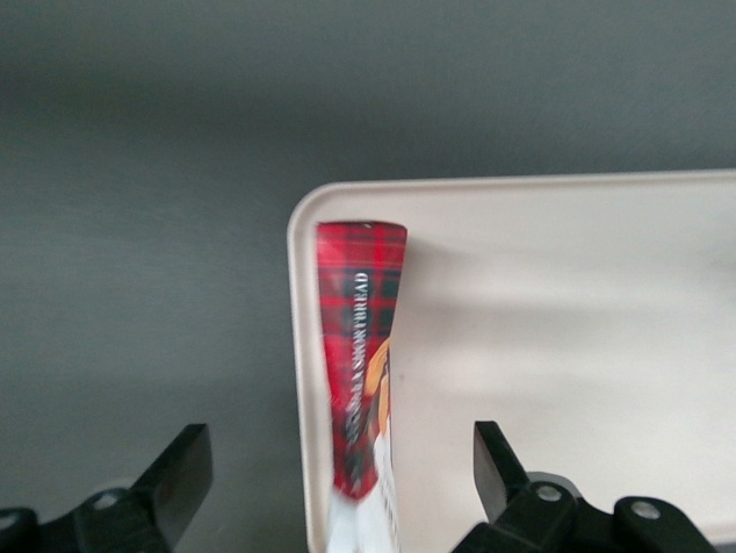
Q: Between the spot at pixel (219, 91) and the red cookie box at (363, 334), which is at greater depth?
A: The spot at pixel (219, 91).
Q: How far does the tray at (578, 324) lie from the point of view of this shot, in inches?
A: 12.0 inches.
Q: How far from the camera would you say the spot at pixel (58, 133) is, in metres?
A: 0.274 metres.
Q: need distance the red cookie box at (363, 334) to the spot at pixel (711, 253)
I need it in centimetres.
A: 27.0 centimetres.
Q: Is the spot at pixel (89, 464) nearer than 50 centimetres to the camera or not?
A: Yes.
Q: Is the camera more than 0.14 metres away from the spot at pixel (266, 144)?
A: Yes.
